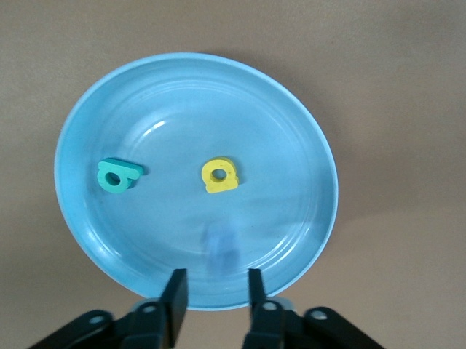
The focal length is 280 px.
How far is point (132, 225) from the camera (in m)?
0.23
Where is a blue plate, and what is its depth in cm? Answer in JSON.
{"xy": [197, 109], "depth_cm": 19.1}
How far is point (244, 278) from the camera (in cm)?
23.4
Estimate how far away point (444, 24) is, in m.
0.17
